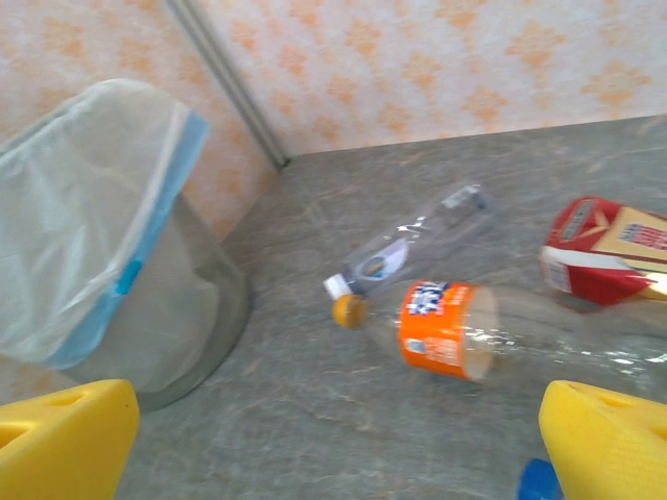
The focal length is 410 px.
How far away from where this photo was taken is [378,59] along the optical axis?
22.22 inches

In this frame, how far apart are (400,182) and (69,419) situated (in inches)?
20.26

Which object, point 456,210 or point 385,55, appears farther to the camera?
point 385,55

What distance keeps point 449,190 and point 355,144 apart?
0.33 metres

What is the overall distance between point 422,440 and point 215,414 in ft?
0.71

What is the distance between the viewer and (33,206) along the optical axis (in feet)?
0.97

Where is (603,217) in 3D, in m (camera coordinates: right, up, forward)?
(0.189, 0.021, 0.287)

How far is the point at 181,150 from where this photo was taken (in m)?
0.42

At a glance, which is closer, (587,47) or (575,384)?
(575,384)

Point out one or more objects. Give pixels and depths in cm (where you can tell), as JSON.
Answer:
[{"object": "red box", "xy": [599, 250], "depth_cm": 27.5}, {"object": "clear bottle", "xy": [417, 242]}, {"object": "orange-labelled bottle", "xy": [444, 328], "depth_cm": 27.9}]

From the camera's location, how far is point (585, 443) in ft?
0.26

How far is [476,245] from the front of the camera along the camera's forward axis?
411 millimetres

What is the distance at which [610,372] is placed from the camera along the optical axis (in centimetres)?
22.6

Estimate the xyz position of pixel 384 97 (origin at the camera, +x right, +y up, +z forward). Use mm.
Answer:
(69, 222, 605)

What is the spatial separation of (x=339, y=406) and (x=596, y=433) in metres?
0.30

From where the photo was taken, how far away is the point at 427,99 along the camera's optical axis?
0.57m

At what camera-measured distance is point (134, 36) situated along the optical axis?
0.62m

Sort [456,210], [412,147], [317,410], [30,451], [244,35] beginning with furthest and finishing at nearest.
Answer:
[244,35]
[412,147]
[456,210]
[317,410]
[30,451]
